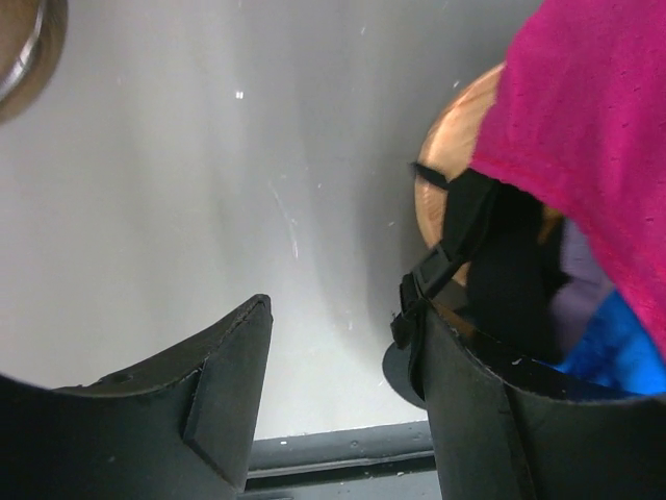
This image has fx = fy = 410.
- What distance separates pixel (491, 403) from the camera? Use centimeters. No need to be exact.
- Pixel (491, 403) has a depth from the camera of 7 centimeters.
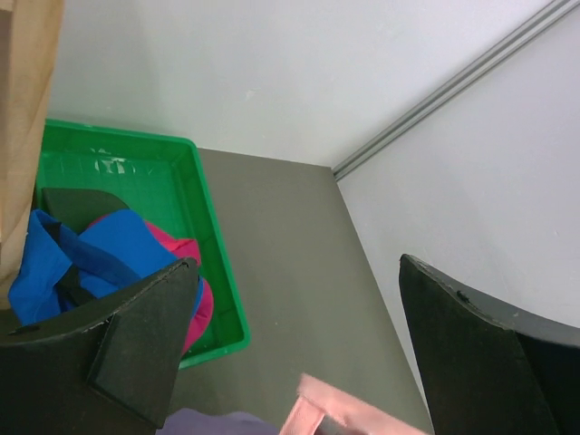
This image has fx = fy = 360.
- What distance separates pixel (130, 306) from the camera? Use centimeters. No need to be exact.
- Pixel (130, 306) has a depth from the camera of 9 centimeters.
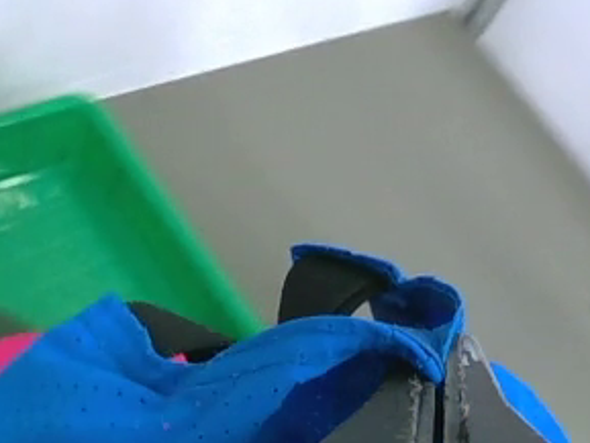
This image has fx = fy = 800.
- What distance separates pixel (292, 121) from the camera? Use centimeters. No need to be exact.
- Pixel (292, 121) has a depth from the camera of 73 centimeters.
